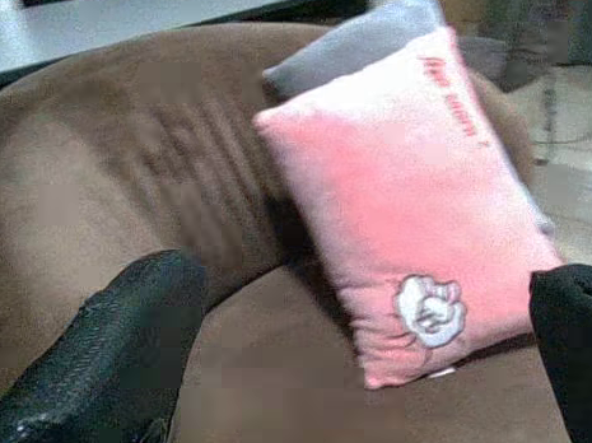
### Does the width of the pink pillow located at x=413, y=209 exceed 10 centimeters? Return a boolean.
True

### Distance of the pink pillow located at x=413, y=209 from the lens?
Roughly 58.9 centimeters from the viewpoint.

